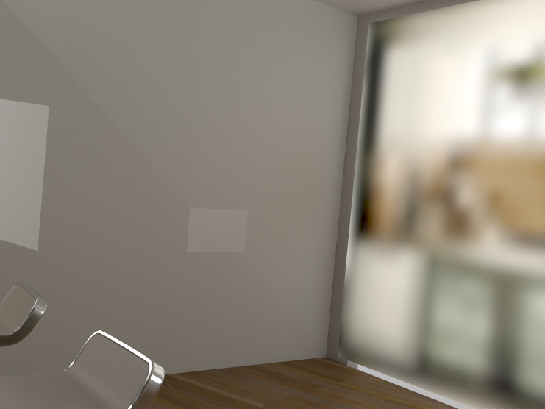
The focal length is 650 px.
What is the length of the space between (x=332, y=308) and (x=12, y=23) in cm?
307

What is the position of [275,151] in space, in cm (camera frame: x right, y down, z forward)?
(2, -39, 480)

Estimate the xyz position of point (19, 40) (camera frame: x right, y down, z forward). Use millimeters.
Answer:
(-1415, -922, 3720)

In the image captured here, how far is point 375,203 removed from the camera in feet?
16.0

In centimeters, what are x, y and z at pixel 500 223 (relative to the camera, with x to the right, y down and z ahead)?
(141, 12, 397)

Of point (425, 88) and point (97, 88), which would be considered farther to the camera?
point (425, 88)

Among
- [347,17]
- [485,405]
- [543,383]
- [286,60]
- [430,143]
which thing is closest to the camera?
[543,383]

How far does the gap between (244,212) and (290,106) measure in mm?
874

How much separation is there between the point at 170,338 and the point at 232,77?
1826 millimetres

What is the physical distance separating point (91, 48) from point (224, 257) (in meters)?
1.64

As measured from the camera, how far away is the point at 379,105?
490cm

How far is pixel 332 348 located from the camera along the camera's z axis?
204 inches

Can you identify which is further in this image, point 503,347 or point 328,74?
point 328,74

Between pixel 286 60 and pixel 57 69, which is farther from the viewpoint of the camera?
pixel 286 60

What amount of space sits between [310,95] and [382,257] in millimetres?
1336

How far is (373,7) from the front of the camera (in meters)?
4.92

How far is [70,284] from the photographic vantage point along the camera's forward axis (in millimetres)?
3994

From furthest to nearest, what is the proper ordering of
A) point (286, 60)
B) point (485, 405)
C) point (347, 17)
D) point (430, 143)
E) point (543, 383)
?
point (347, 17) → point (286, 60) → point (430, 143) → point (485, 405) → point (543, 383)

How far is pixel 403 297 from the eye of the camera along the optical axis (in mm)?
4580

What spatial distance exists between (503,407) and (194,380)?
1949mm

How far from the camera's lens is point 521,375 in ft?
12.4

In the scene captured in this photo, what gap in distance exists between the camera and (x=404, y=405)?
4.14 meters

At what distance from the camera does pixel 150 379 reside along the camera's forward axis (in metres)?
1.53
